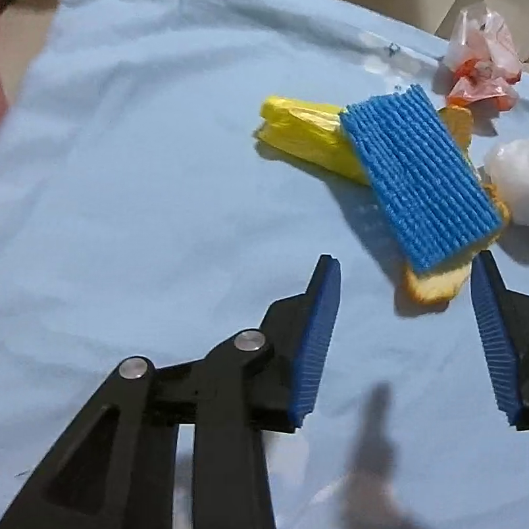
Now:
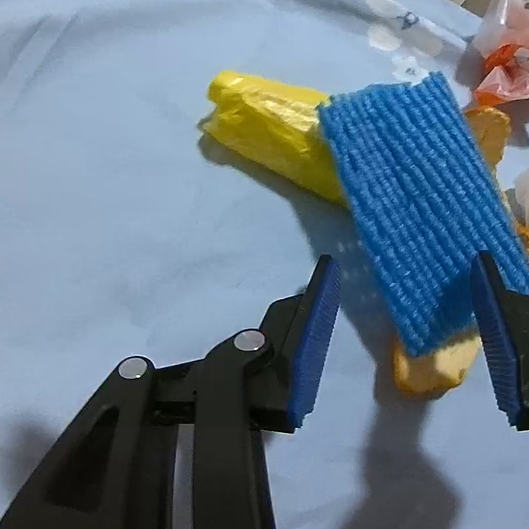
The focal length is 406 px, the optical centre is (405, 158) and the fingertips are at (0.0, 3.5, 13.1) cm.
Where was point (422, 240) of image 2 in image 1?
[417, 193]
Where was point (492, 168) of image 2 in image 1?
[463, 147]
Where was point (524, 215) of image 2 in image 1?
[489, 179]
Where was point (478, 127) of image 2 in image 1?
[449, 119]
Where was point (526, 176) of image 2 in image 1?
[490, 153]
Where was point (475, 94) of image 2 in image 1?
[447, 99]
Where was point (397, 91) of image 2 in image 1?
[390, 99]
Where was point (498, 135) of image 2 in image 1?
[465, 125]
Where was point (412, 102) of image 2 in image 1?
[401, 106]
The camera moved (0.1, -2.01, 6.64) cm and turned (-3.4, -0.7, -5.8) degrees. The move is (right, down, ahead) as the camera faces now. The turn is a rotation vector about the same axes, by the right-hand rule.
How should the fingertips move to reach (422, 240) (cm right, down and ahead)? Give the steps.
In image 1: (417, 193)
Lens distortion: small
With the camera's turn undone = (417, 193) rotated by (3.4, 0.7, 5.8) degrees = (420, 170)
Shift in y = 170 - 240 = -70 px
Pixels from centre = 170 - 158 = 12 px
Depth = (focal length * move down - pixels from centre * move ahead) / shift = (406 * (-2.01) - 12 * 6.64) / (-70) = (-816.06 - 79.68) / (-70) = -895.74 / (-70) = 12.8 cm
Right of the camera = (x - centre x) * depth / focal length = (422 - 405) * 12.8 / 406 = 0.5 cm
Down from the camera = (y - centre y) * depth / focal length = (240 - 158) * 12.8 / 406 = 2.6 cm
From the fingertips = (right, down, depth) - fingertips = (0.5, 2.6, 12.8) - (0.0, 3.5, 13.1) = (0.5, -0.9, -0.3) cm
Between the fingers? yes
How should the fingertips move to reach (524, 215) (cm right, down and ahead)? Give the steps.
In image 1: (489, 179)
Lens distortion: small
With the camera's turn undone = (489, 179) rotated by (3.4, 0.7, 5.8) degrees = (493, 164)
Shift in y = 164 - 215 = -51 px
Pixels from centre = 164 - 158 = 6 px
Depth = (focal length * move down - pixels from centre * move ahead) / shift = (406 * (-2.01) - 6 * 6.64) / (-51) = (-816.06 - 39.84) / (-51) = -855.9 / (-51) = 16.8 cm
Right of the camera ≈ 5.1 cm
Down from the camera ≈ 2.4 cm
From the fingertips = (right, down, depth) - fingertips = (5.1, 2.4, 16.8) - (0.0, 3.5, 13.1) = (5.1, -1.1, 3.7) cm
Between the fingers? no
